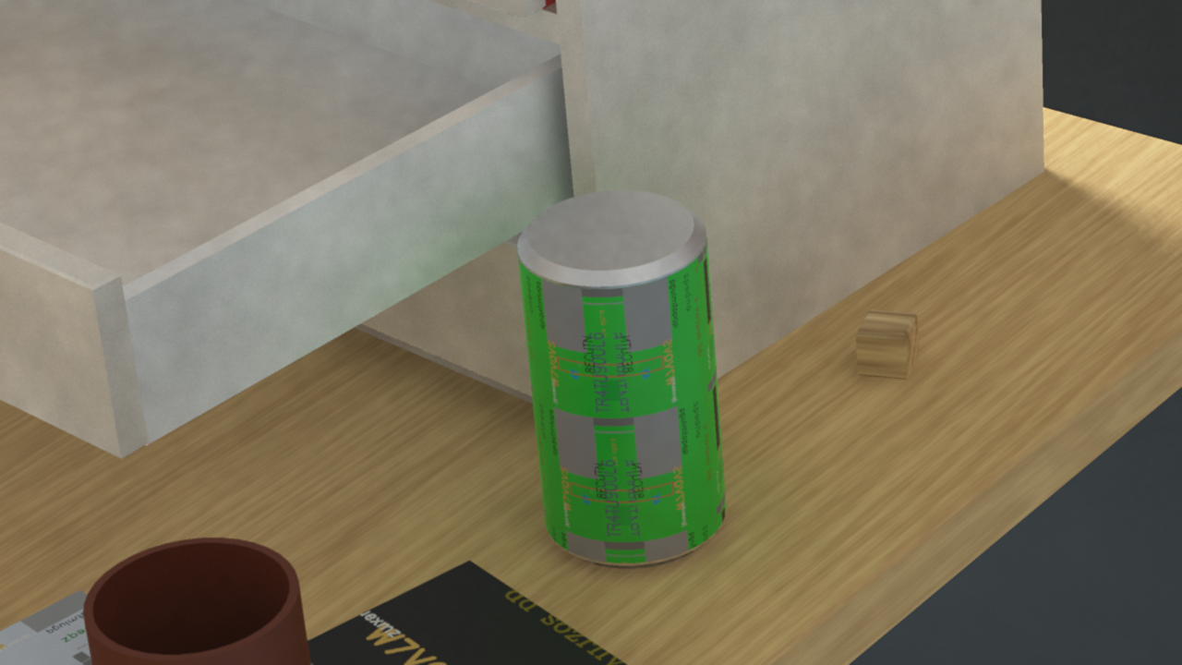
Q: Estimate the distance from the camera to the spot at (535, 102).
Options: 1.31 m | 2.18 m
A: 1.31 m
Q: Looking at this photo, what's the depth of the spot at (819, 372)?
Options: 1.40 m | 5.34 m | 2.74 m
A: 1.40 m
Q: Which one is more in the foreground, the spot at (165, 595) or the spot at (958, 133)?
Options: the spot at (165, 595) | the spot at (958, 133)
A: the spot at (165, 595)
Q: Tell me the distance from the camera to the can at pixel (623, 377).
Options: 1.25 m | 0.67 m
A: 1.25 m
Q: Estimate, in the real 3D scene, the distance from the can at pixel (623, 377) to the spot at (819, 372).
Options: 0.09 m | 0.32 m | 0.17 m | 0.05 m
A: 0.17 m
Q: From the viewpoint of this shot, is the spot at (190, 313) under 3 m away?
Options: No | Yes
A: Yes
